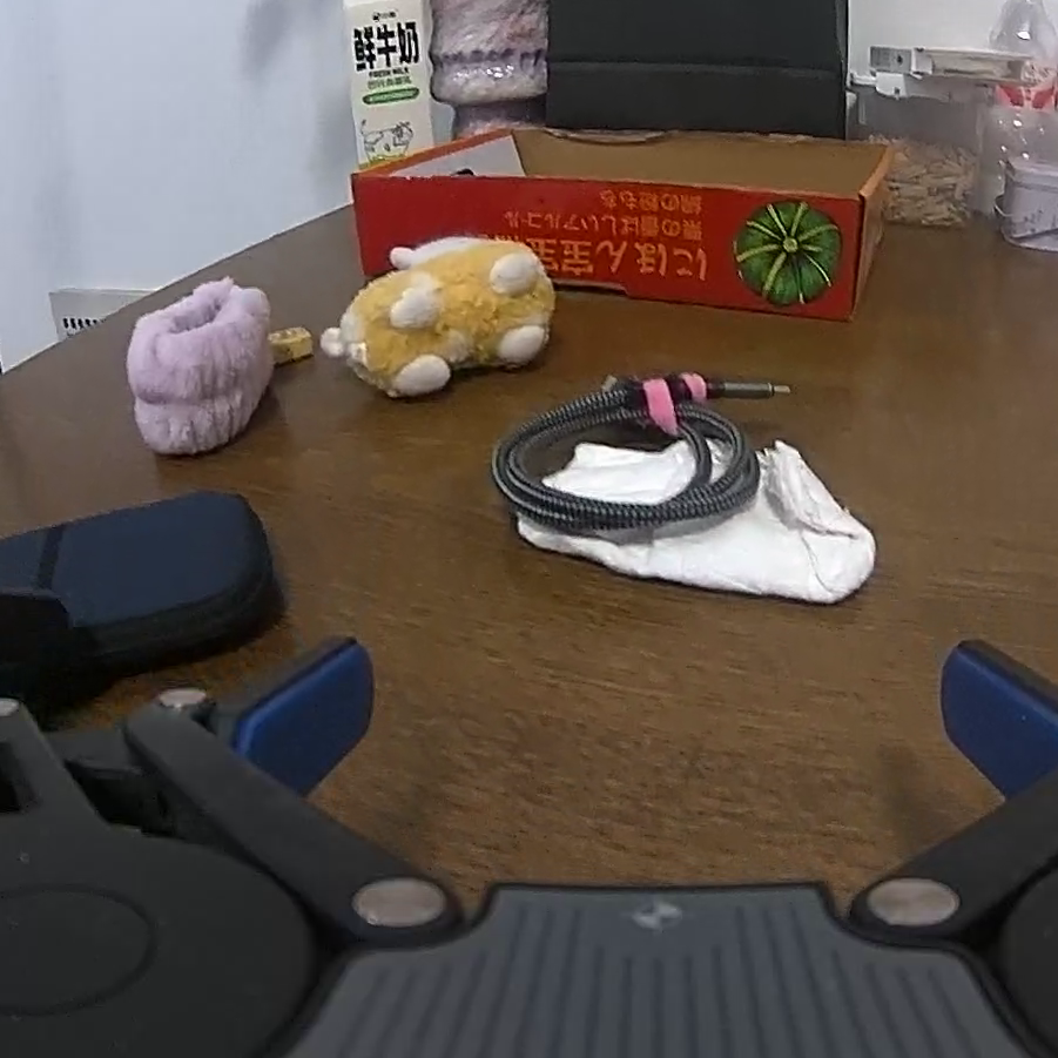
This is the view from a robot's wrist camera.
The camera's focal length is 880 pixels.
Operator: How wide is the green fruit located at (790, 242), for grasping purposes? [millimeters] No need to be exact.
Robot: The green fruit located at (790, 242): about 57mm.
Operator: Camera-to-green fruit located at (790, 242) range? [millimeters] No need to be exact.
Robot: Around 458mm.
